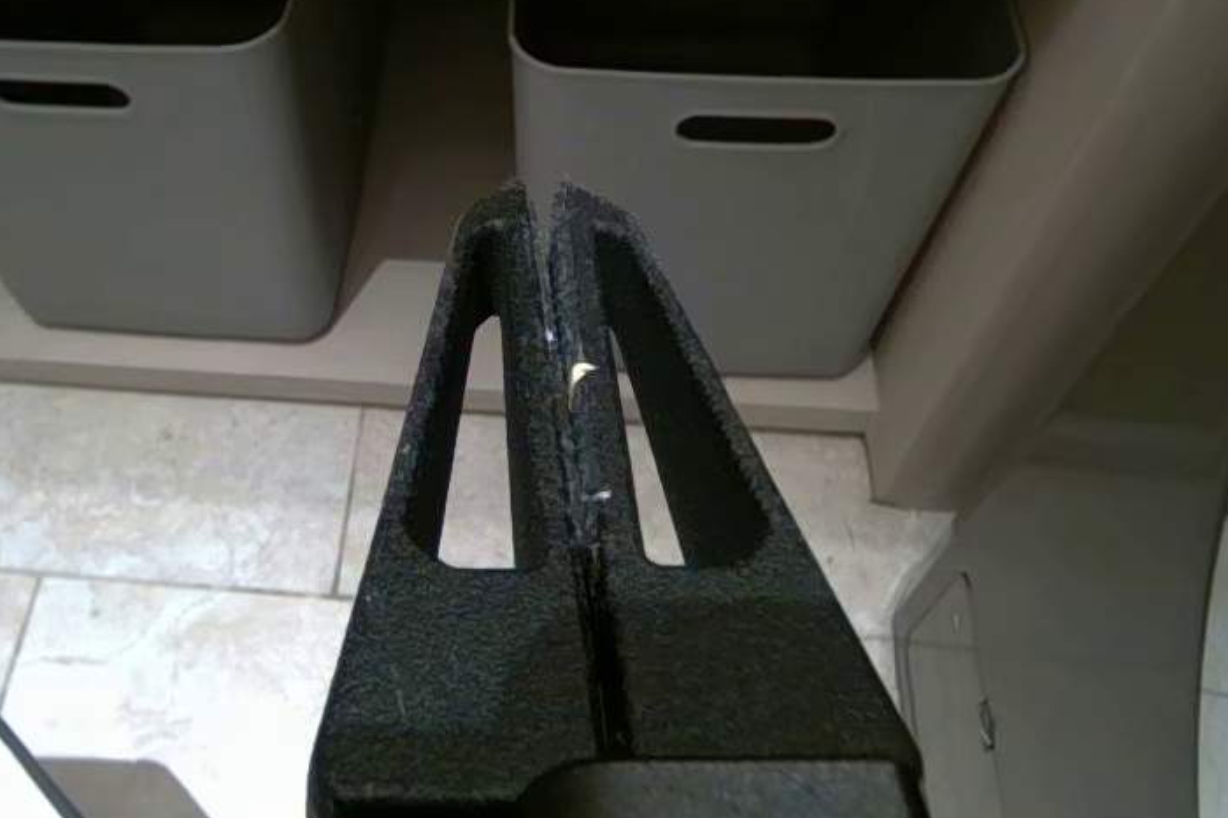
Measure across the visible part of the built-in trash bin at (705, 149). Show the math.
Real size ≈ 23.0 cm
Opposite edges: (515, 143), (964, 158)
Size in the image = √((964 - 515)² + (158 - 143)²) = 449 px
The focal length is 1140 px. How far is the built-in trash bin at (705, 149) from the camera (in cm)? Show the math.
Distance = focal length × real size / size in the image = 1140 × 23.0 / 449 = 58.4 cm
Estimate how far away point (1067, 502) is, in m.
0.485
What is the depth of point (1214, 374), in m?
0.379
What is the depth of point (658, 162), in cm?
60.0
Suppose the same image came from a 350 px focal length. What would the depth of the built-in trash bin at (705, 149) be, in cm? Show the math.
Distance = focal length × real size / size in the image = 350 × 23.0 / 449 = 17.9 cm
